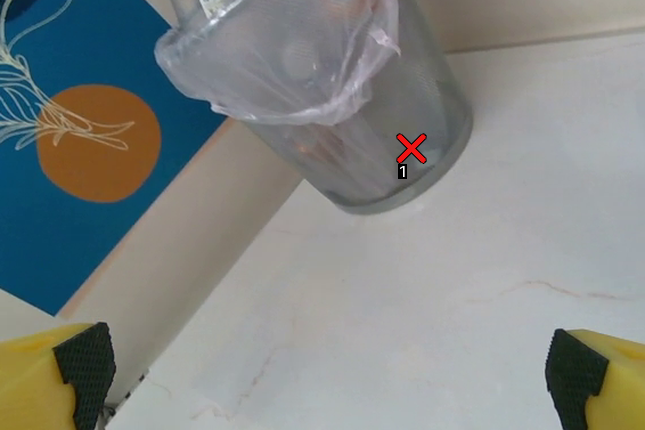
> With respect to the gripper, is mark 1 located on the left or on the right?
Right.
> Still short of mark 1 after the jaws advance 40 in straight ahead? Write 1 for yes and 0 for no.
0
